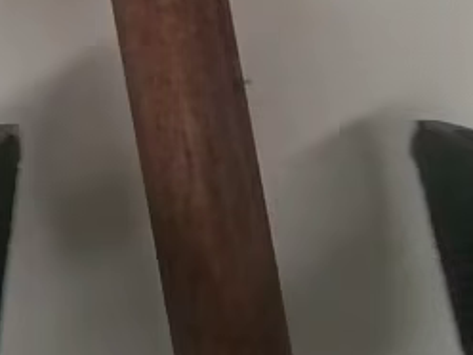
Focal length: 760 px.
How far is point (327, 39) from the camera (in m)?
0.11
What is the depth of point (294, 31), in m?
0.11
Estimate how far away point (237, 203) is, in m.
0.08
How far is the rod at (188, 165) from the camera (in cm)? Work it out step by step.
Physical size ≈ 1.2 cm
Endpoints: (143, 174), (255, 153)
Apparent size = √((255 − 143)² + (174 − 153)²) = 114 px
Distance = focal length × physical size / apparent size = 760 × 1.2 / 114 = 8.0 cm
